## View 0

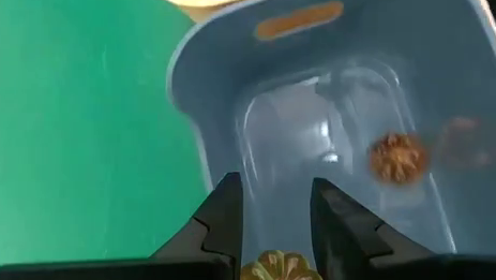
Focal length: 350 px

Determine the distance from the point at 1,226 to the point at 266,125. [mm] 157 millimeters.
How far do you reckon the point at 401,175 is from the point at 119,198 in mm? 141 millimeters.
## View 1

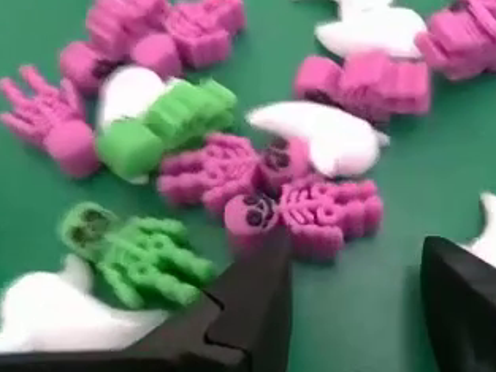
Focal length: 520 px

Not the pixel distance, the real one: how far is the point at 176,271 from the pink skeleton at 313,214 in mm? 33 millimeters.
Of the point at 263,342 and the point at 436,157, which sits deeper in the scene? The point at 436,157.
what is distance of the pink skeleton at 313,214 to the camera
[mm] 115 millimeters.
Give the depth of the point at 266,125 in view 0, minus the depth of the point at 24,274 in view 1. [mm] 50 millimeters.
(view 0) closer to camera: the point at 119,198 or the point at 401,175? The point at 401,175.
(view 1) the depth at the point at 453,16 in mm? 128 millimeters.
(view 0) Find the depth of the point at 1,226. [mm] 191 millimeters.
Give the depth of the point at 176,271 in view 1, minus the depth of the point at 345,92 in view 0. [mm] -54 millimeters.
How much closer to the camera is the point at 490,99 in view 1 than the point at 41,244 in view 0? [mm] 54 millimeters.
